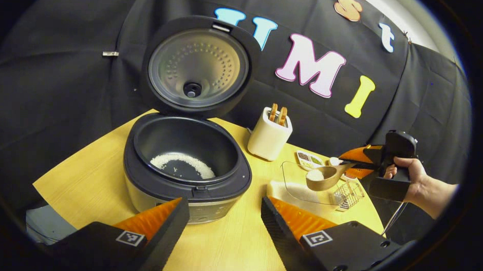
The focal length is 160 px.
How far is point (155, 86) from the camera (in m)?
0.31
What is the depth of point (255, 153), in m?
0.59
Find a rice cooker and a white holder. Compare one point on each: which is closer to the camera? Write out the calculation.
Rice cooker: at (186, 162), depth ≈ 37.1 cm
White holder: at (270, 135), depth ≈ 55.3 cm
Compare the depths: 37.1 < 55.3
Closer to the camera: rice cooker
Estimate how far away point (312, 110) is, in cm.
81.5
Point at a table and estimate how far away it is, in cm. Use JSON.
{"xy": [226, 250], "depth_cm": 23.1}
